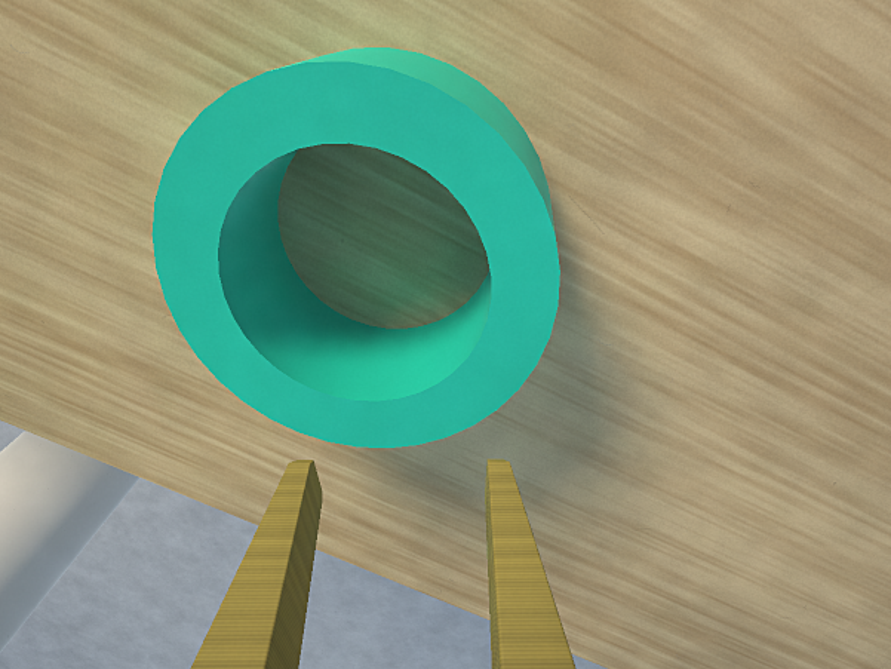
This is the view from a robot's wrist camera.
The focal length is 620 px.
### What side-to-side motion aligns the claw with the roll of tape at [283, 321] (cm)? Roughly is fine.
left: 4 centimeters

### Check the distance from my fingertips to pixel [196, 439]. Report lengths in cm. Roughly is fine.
roughly 18 centimeters

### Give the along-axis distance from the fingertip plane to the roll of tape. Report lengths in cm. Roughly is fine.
roughly 8 centimeters

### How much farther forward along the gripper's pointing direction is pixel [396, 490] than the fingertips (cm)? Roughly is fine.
roughly 8 centimeters

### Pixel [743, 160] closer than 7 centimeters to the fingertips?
no

